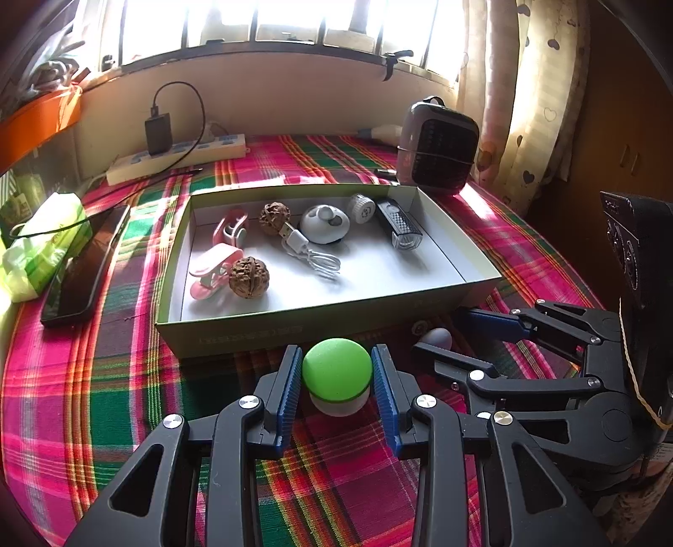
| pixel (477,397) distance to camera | 9.5 cm |
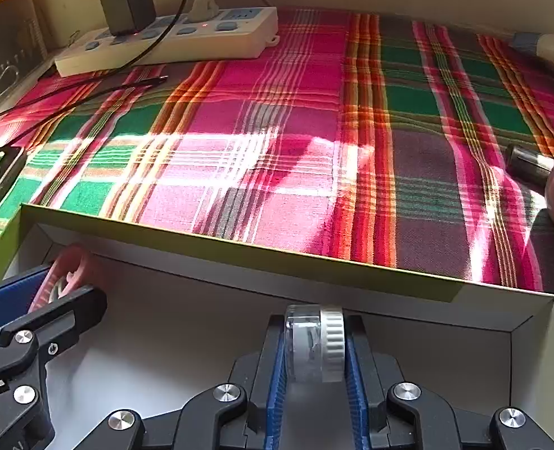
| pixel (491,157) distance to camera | 18.0 cm |
